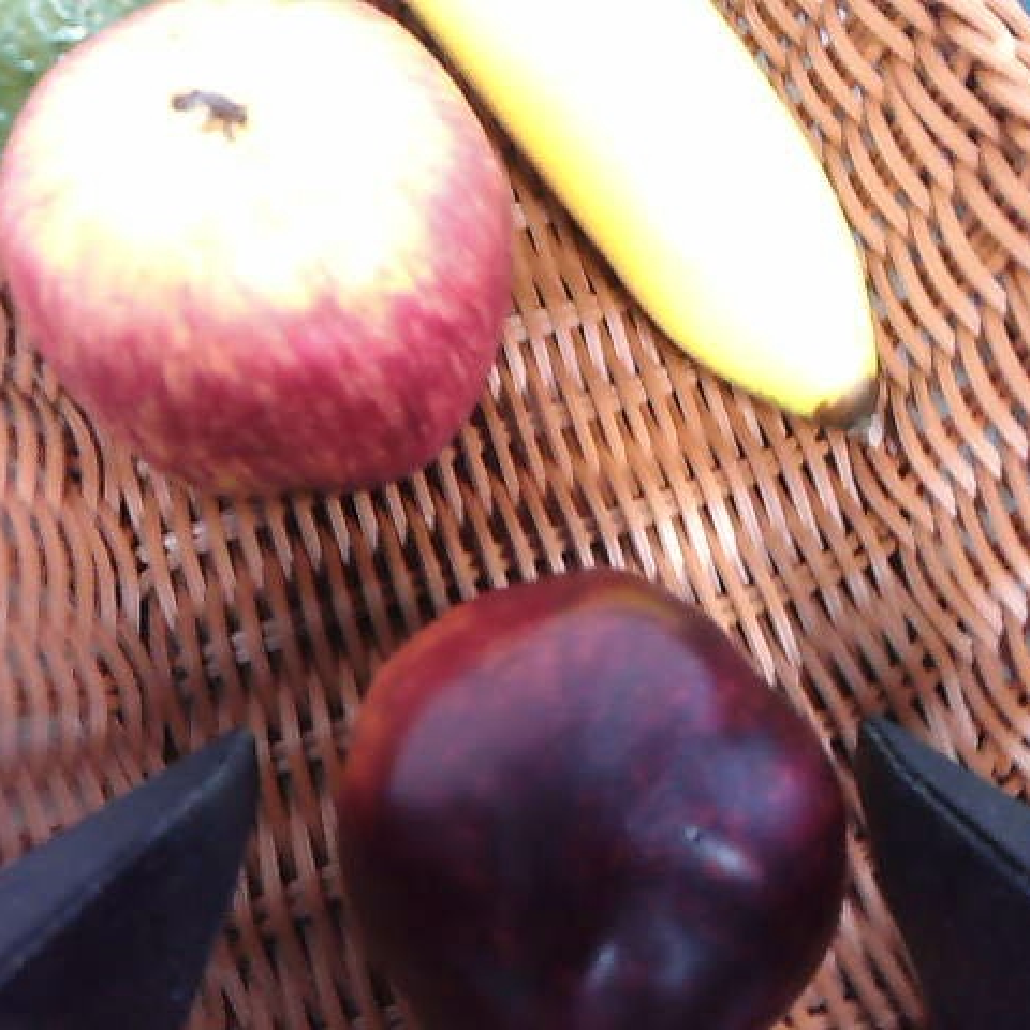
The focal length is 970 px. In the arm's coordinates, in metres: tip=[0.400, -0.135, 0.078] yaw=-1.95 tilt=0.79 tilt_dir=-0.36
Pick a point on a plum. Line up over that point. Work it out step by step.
Plum: at (589, 807)
Where the gripper would land: (569, 750)
Offset right in the picture ~ 0.003 m
Offset up in the picture ~ -0.010 m
Picture right, in the arm's axes = (cos(yaw), sin(yaw)) = (cos(-1.95), sin(-1.95)) = (-0.370, -0.929)
Picture up, in the arm's axes = (-sin(yaw), cos(yaw)) = (0.929, -0.370)
Move = offset right * picture right + offset up * picture up = 0.003 * (-0.370, -0.929) + (-0.010) * (0.929, -0.370) = (-0.010, 0.001) m
New position = tip + move = (0.400, -0.135) + (-0.010, 0.001) = (0.390, -0.134) m
Distance to move = sqrt((-0.010)**2 + 0.001**2) = 0.010 m
Lined up before the move (within 0.02 m)? 0.010 < 0.02, so yes
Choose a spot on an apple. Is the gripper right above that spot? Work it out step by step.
Apple: at (256, 237)
Where the gripper would land: (569, 750)
Offset right in the picture ~ -0.038 m
Offset up in the picture ~ 0.057 m
Picture right, in the arm's axes = (cos(yaw), sin(yaw)) = (cos(-1.95), sin(-1.95)) = (-0.370, -0.929)
Picture up, in the arm's axes = (-sin(yaw), cos(yaw)) = (0.929, -0.370)
Move = offset right * picture right + offset up * picture up = -0.038 * (-0.370, -0.929) + 0.057 * (0.929, -0.370) = (0.067, 0.014) m
New position = tip + move = (0.400, -0.135) + (0.067, 0.014) = (0.467, -0.121) m
Distance to move = sqrt(0.067**2 + 0.014**2) = 0.068 m
Lined up (within 0.02 m)? 0.068 >= 0.02, so no
